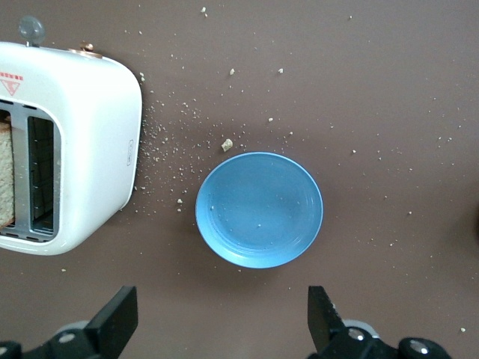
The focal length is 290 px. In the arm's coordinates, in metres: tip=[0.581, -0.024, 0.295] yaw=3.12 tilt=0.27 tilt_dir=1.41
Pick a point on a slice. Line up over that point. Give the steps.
Slice: pixel (6, 176)
Going straight down, the gripper lands at: (241, 159)
Offset right in the image ≈ -0.234 m
Offset up in the image ≈ 0.026 m (measured in the arm's xy plane; from this camera angle, the point appears below the landing spot)
Image right, in the arm's axes = (cos(yaw), sin(yaw)) = (cos(3.12), sin(3.12)) = (-1.000, 0.022)
Image up, in the arm's axes = (-sin(yaw), cos(yaw)) = (-0.022, -1.000)
Move = offset right × image right + offset up × image up = -0.234 × (-1.000, 0.022) + 0.026 × (-0.022, -1.000) = (0.233, -0.031) m
Goal = tip + move = (0.581, -0.024) + (0.233, -0.031) = (0.814, -0.055) m
Length of the move = √(0.233² + (-0.031)²) = 0.235 m
Lined up already (within 0.02 m)? 0.235 ≥ 0.02, so no
